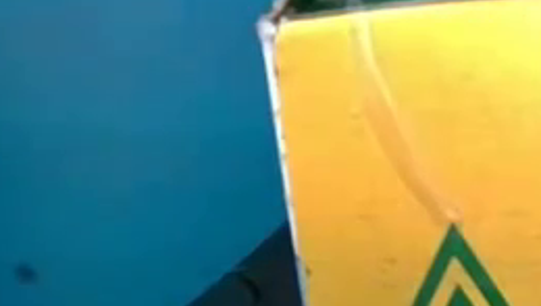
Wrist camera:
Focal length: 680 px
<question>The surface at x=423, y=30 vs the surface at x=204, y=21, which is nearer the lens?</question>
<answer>The surface at x=423, y=30.</answer>
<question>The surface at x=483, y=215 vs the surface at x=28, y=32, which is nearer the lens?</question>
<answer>The surface at x=483, y=215.</answer>
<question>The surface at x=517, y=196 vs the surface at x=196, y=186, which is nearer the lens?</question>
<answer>The surface at x=517, y=196.</answer>
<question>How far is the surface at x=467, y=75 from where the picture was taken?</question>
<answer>Roughly 5.8cm.</answer>
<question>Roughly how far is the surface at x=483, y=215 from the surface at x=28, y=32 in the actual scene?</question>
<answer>Roughly 18.2cm.</answer>
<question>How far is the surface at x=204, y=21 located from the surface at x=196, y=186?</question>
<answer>Roughly 5.1cm.</answer>
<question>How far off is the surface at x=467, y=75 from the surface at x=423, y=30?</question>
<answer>Roughly 0.6cm.</answer>
